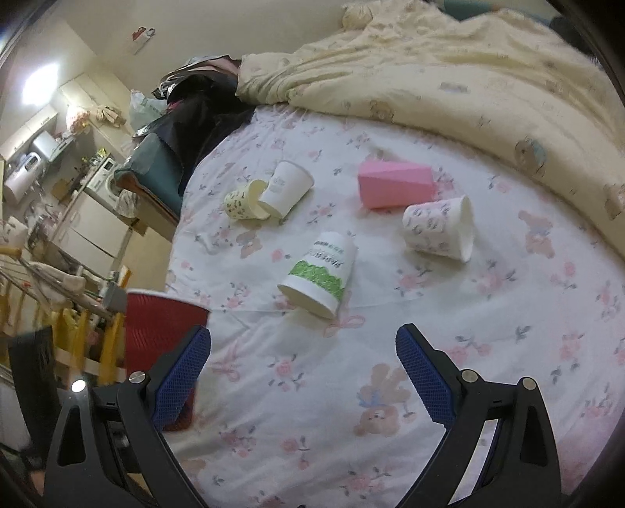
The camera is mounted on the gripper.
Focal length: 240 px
Please give distance of the pink cup located at <394, 184> from point <377, 157>. I need it in mm.
~128 mm.

Locate a patterned white cup and estimate the distance from the camera (mm).
<441, 228>, 210 mm

